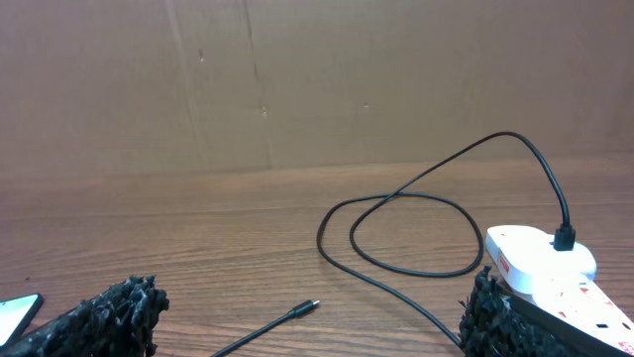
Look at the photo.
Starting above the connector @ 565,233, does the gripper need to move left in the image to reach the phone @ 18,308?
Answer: Yes.
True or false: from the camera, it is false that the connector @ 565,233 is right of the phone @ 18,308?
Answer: False.
